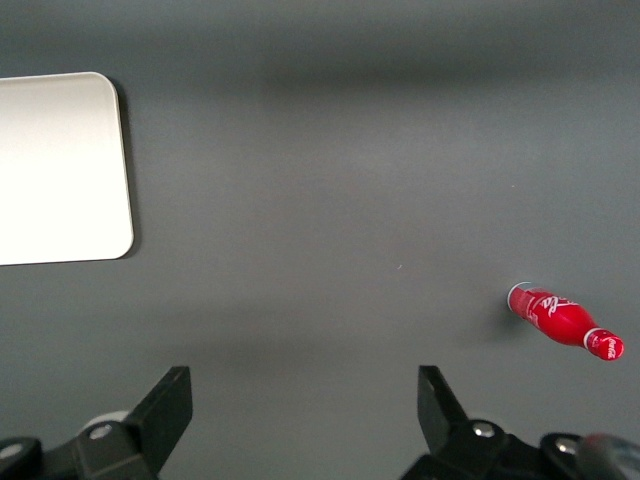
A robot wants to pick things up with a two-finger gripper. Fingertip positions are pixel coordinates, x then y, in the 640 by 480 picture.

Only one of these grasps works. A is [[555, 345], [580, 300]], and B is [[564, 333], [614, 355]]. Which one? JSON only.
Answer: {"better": "B", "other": "misses"}

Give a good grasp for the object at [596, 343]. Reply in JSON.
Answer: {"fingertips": [[567, 355], [608, 313]]}

